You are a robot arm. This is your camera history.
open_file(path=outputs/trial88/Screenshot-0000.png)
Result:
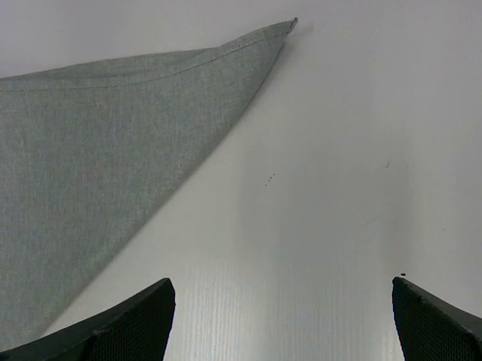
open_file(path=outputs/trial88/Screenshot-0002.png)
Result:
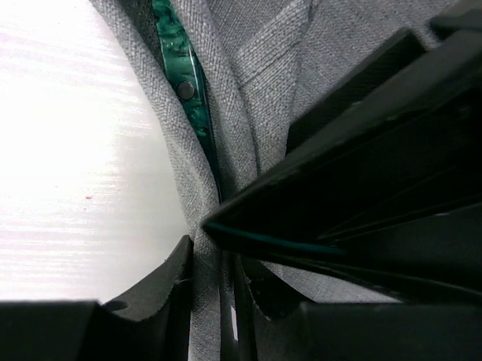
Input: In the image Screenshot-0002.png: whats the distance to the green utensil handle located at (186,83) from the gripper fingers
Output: 71 millimeters
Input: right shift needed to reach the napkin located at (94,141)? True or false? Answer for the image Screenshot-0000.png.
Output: False
